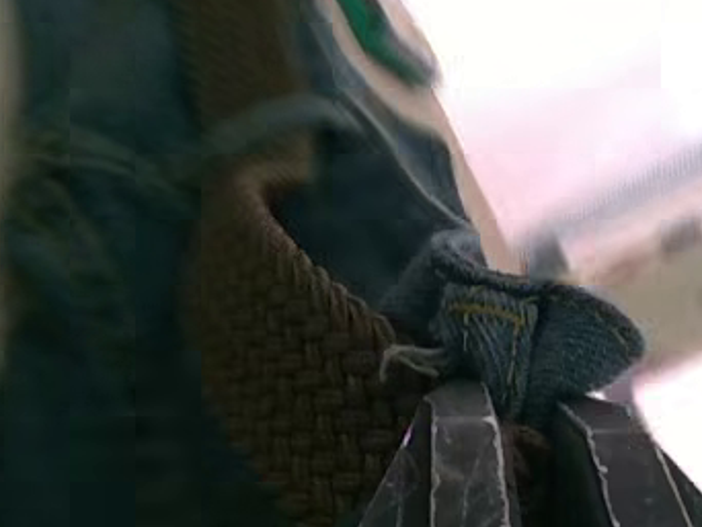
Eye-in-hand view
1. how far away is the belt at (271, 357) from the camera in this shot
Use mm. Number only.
130
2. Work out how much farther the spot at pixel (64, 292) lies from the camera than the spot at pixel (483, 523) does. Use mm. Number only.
115
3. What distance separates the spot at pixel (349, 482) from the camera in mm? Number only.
111
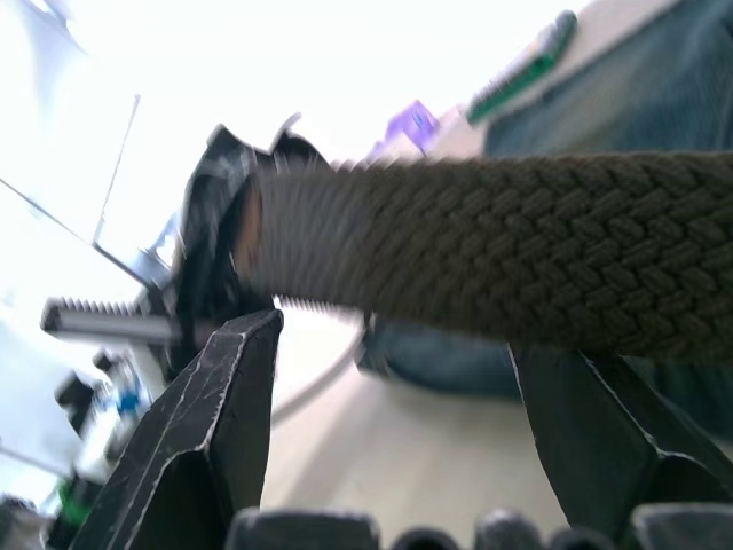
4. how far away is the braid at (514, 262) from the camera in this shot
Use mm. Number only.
69
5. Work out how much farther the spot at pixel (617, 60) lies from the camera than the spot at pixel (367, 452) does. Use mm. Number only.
103
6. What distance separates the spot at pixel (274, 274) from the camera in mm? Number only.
105
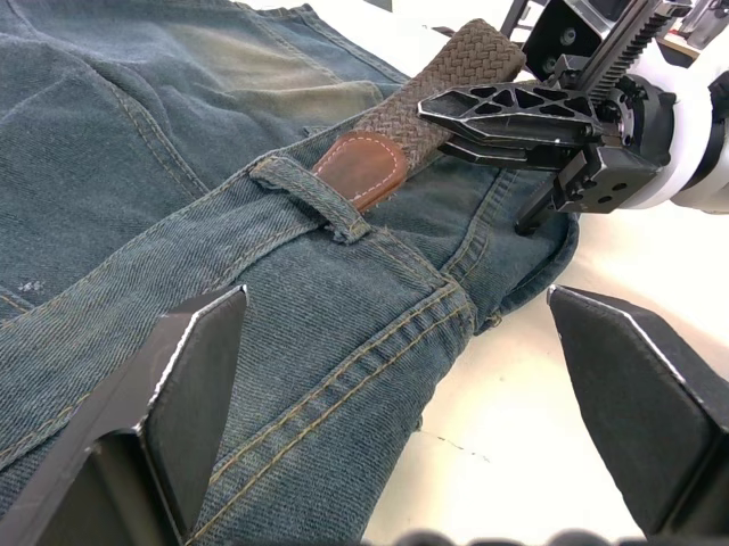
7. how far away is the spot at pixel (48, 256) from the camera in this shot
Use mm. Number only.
156
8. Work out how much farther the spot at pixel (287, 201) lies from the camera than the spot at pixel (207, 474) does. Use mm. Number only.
103
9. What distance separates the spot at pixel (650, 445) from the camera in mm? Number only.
69
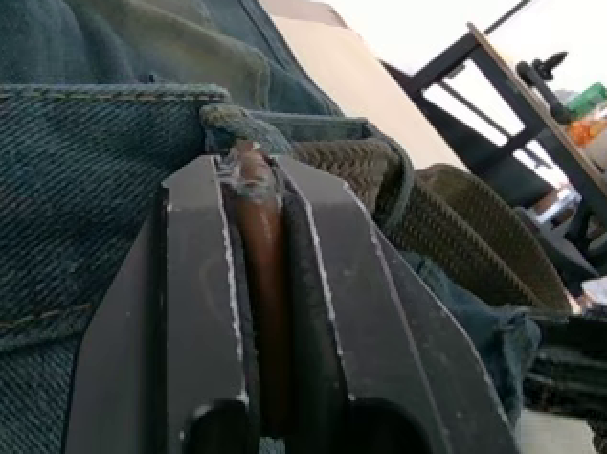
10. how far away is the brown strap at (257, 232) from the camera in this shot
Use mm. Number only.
81
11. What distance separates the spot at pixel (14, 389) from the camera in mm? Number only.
98
